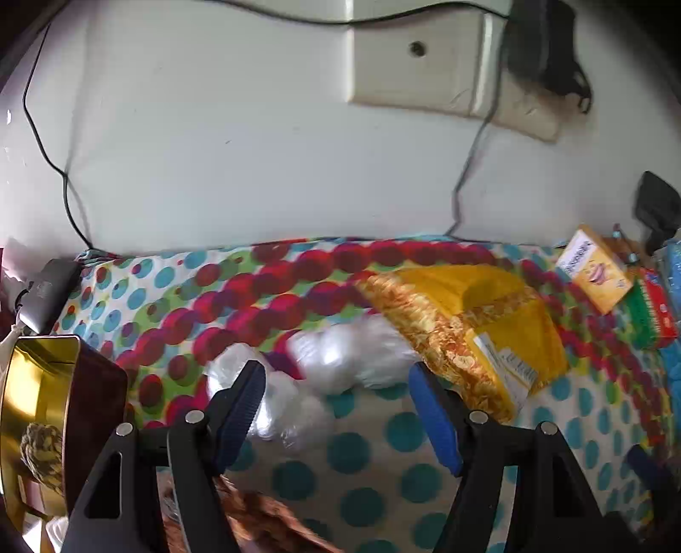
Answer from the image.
- Point to a yellow snack bag, then give the depth in cm.
- <477, 328>, 11 cm
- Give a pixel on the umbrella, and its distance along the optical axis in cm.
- no umbrella in this image
- So how far away from us is the spot at <354, 374> in this picture?
- 12 cm
